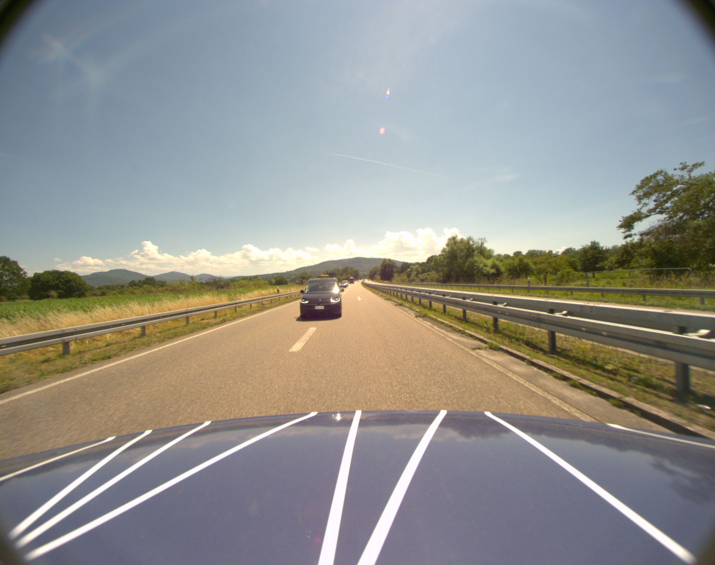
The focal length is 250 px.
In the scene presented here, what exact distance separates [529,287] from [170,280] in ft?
204

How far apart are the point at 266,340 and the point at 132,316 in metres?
6.38

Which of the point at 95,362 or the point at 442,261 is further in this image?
the point at 442,261

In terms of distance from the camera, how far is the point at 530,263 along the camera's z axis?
1601 inches

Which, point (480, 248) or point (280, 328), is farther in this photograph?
point (480, 248)

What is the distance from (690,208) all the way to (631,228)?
796cm

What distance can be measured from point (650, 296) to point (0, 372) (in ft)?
73.9

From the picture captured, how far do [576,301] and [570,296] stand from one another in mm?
1032

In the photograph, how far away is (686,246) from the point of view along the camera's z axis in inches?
856

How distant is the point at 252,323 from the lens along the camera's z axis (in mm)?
10956

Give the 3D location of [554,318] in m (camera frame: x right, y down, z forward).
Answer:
(3.88, 0.66, 4.99)

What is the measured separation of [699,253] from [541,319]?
30913mm

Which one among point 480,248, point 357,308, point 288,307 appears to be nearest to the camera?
point 357,308

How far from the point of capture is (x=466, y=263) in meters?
50.7

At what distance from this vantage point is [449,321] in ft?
30.7

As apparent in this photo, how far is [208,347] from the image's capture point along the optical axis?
695cm

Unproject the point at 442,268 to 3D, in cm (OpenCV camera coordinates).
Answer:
(2021, -417, 6084)

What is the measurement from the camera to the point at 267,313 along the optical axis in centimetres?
1432

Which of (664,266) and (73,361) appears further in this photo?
(664,266)

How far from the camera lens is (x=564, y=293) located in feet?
61.3

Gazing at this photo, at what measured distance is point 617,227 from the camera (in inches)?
1193

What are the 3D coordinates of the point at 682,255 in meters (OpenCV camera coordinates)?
(28.40, -2.64, 22.04)

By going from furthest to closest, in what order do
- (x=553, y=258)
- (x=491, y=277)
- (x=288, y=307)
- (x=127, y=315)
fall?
(x=491, y=277)
(x=553, y=258)
(x=288, y=307)
(x=127, y=315)
